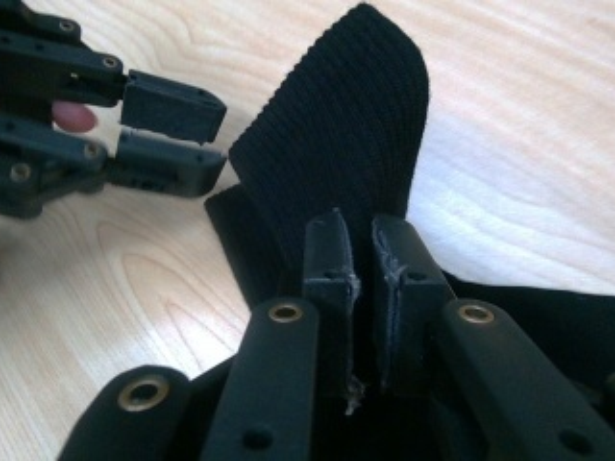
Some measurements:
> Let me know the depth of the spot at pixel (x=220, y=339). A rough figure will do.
Somewhere near 18 cm.
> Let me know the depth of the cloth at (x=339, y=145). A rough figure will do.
Somewhere near 11 cm.
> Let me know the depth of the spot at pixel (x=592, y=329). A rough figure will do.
Somewhere near 13 cm.
